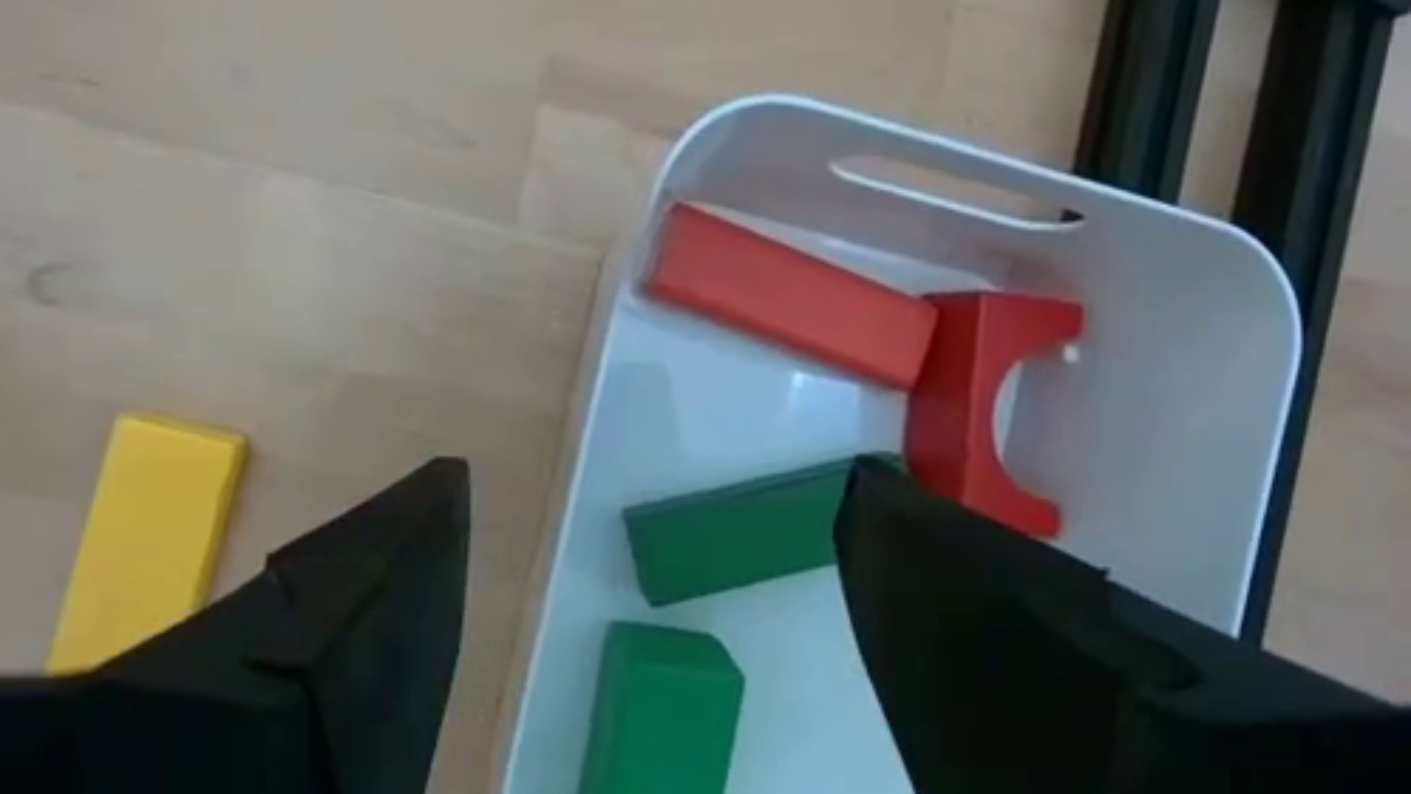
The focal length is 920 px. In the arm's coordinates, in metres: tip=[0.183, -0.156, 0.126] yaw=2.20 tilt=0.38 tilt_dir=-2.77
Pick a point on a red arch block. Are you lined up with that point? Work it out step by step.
Red arch block: pixel (1004, 327)
Where the gripper would land: (566, 400)
Error right in the picture ≈ 0.108 m
Error up in the picture ≈ 0.019 m
Picture right, in the arm's axes = (cos(yaw), sin(yaw)) = (cos(2.20), sin(2.20)) = (-0.589, 0.808)
Picture up, in the arm's axes = (-sin(yaw), cos(yaw)) = (-0.808, -0.589)
Move = error right * picture right + error up * picture up = 0.108 * (-0.589, 0.808) + 0.019 * (-0.808, -0.589) = (-0.079, 0.076) m
New position = tip + move = (0.183, -0.156) + (-0.079, 0.076) = (0.104, -0.080) m
Length of the move = sqrt((-0.079)^2 + 0.076^2) = 0.110 m
Lined up (within 0.02 m)? 0.110 >= 0.02, so no
